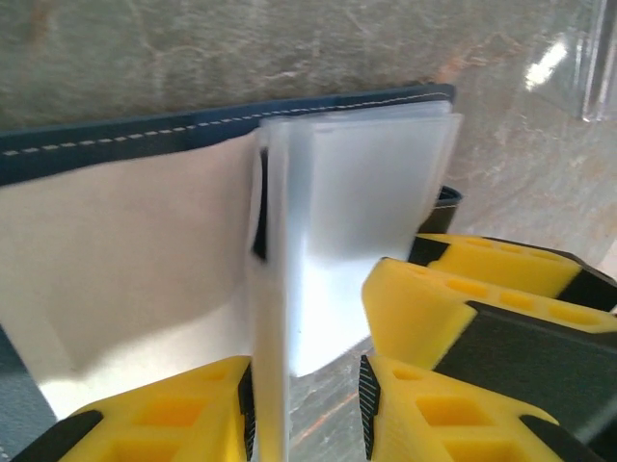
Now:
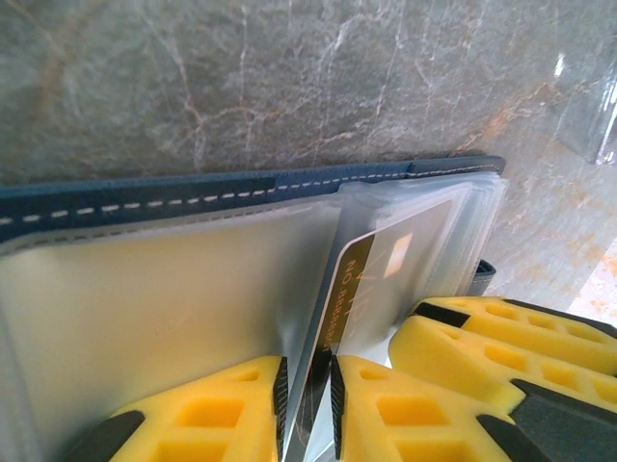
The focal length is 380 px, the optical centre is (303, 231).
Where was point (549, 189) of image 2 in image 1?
[528, 142]
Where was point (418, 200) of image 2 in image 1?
[359, 129]
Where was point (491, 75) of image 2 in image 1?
[430, 23]
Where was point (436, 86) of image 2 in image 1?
[372, 32]
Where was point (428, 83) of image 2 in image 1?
[363, 29]
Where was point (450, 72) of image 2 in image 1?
[385, 20]
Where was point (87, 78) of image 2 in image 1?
[65, 19]
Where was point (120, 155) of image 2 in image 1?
[95, 80]
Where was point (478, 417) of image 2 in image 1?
on the gripper
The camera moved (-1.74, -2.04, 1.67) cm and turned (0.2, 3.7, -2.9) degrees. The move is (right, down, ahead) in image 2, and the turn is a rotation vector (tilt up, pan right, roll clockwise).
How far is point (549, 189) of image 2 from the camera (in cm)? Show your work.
In image 1: (528, 142)
Lens distortion: small
Without the rotation = (528, 142) rotated by (-0.2, -3.7, 2.9) degrees = (500, 157)
Parallax in x = 500 − 549 = -49 px
Pixels from centre = 500 − 303 = 197 px
Depth = (focal length × move right − pixels from centre × move ahead) ÷ parallax = (380 × (-1.74) − 197 × 1.67) ÷ (-49) = (-661.2 − 328.99) ÷ (-49) = -990.19 ÷ (-49) = 20.2 cm
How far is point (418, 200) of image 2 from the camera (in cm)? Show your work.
In image 1: (359, 129)
Lens distortion: small
Without the rotation = (359, 129) rotated by (-0.2, -3.7, 2.9) degrees = (339, 134)
Parallax in x = 339 − 418 = -79 px
Pixels from centre = 339 − 303 = 36 px
Depth = (focal length × move right − pixels from centre × move ahead) ÷ parallax = (380 × (-1.74) − 36 × 1.67) ÷ (-79) = (-661.2 − 60.12) ÷ (-79) = -721.32 ÷ (-79) = 9.1 cm
